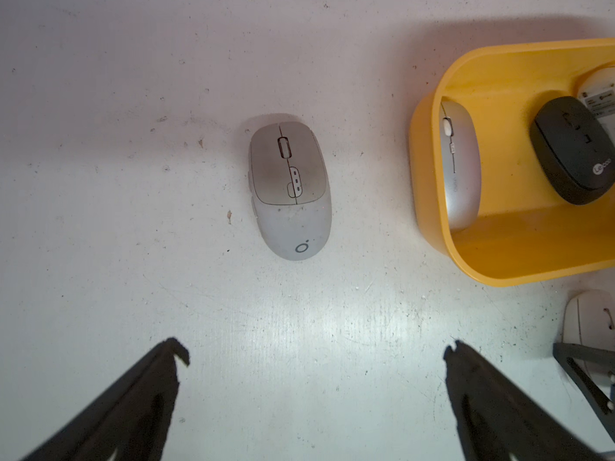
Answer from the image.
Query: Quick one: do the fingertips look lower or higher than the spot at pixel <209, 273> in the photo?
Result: Lower.
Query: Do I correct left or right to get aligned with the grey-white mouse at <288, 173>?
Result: Left.
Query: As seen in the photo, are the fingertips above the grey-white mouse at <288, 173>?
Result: No.
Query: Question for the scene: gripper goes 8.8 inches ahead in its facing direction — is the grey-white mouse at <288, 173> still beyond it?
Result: No.
